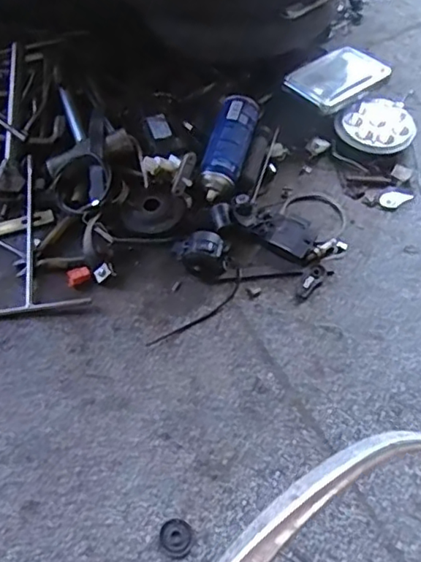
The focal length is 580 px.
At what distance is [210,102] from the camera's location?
1.023 m

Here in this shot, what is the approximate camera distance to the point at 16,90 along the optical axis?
1008 millimetres

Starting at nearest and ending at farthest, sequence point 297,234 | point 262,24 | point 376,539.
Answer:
point 376,539
point 297,234
point 262,24

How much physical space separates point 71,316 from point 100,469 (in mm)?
227

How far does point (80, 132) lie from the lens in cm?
94.9

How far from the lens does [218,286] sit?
0.871m

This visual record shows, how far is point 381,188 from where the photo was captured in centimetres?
97.5

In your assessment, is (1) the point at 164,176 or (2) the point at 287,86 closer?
(1) the point at 164,176

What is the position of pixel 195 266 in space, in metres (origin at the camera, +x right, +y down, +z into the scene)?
(-0.023, -0.022, 0.868)

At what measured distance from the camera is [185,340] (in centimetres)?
83.0

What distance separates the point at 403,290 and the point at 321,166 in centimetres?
26.1

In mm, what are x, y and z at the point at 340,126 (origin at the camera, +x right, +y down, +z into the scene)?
(227, -271, 1014)

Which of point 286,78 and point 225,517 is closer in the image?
point 225,517

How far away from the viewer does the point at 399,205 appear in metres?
0.959

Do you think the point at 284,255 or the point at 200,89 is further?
the point at 200,89

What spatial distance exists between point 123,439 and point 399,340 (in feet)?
1.333

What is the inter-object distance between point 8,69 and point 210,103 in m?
0.363

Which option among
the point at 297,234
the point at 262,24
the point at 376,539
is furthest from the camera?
the point at 262,24

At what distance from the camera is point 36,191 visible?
0.939m

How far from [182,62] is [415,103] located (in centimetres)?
44.1

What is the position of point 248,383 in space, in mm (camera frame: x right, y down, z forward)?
(51, 139, 797)

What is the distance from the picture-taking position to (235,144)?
0.936 m

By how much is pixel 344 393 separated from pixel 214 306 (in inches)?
8.53
